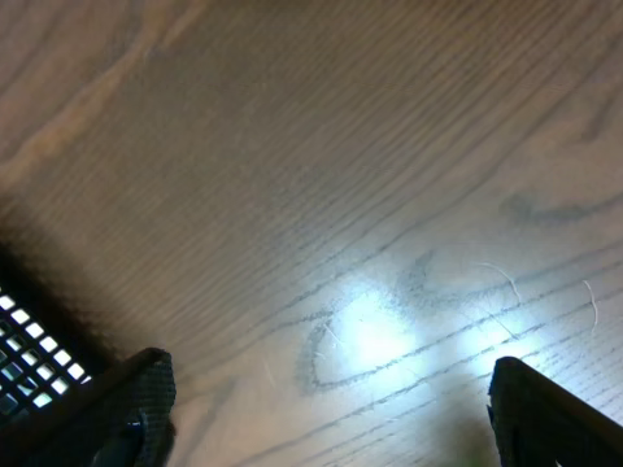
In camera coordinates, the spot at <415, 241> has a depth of 0.241 m.
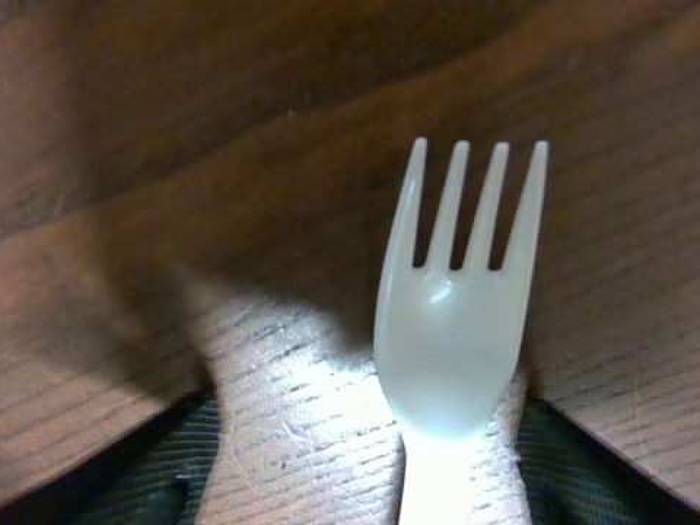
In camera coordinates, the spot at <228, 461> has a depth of 0.104 m.
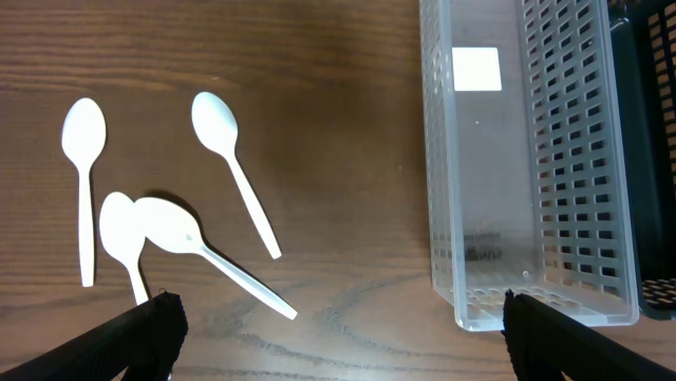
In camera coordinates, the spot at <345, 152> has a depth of 0.323 m.
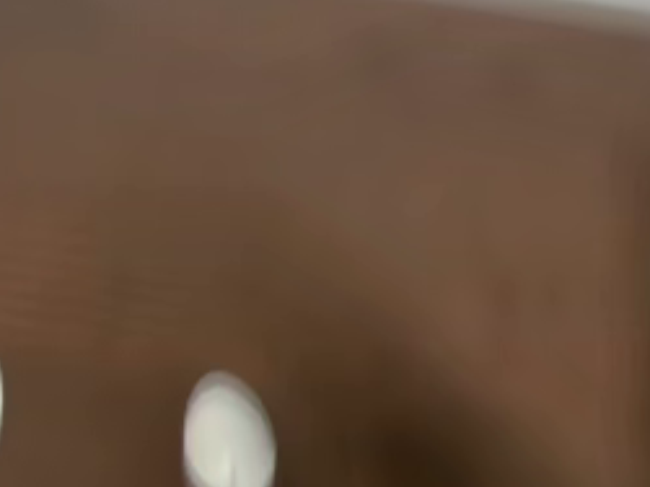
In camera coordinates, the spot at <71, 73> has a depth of 0.523 m.
